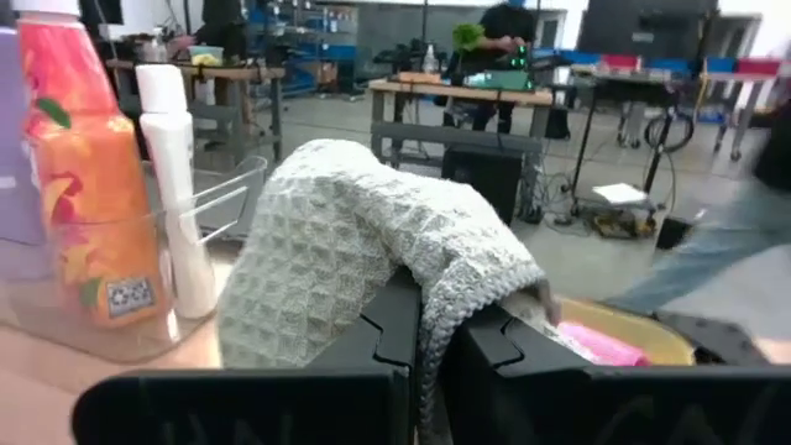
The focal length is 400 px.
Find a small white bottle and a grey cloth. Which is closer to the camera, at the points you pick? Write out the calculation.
Small white bottle: at (166, 119), depth ≈ 25.7 cm
Grey cloth: at (355, 218), depth ≈ 11.1 cm
Depths: 11.1 < 25.7
Closer: grey cloth
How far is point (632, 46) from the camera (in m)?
2.425
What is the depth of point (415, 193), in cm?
10.4
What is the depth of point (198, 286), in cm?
30.0
